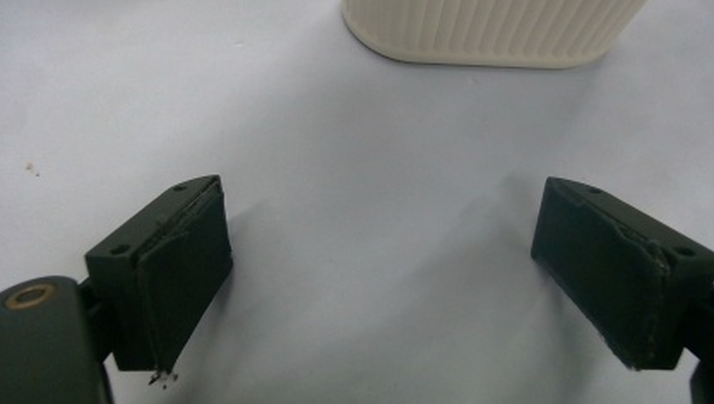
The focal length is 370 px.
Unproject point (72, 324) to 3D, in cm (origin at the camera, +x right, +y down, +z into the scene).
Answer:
(-4.1, 1.8, 5.3)

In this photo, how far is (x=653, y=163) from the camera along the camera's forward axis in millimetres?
117

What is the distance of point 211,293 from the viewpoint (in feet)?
0.276

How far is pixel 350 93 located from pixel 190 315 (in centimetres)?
8.4

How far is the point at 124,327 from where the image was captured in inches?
2.47

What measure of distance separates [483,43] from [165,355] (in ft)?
0.402

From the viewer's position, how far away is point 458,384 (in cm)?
9.2

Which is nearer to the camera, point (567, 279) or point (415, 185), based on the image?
point (567, 279)

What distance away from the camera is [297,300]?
9.9 cm

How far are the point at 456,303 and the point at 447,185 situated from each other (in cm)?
3.5

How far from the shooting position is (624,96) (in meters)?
0.127

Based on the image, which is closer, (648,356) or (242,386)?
(648,356)

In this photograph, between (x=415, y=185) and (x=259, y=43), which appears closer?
(x=415, y=185)

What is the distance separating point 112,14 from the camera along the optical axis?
13.7cm

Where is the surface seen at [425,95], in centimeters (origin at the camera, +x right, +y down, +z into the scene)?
(2.3, -3.6, 12.6)

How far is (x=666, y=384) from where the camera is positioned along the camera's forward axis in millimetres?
87

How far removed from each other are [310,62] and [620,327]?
11.5cm

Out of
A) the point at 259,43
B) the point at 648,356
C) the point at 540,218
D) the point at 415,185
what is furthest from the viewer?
the point at 259,43

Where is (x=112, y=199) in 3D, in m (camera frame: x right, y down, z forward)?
(-0.072, -0.001, 0.109)

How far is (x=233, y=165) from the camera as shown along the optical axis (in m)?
0.114

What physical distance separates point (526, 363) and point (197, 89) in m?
0.129

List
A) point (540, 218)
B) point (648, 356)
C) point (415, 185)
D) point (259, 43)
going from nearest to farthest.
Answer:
point (648, 356) < point (540, 218) < point (415, 185) < point (259, 43)

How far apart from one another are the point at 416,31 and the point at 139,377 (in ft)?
0.402
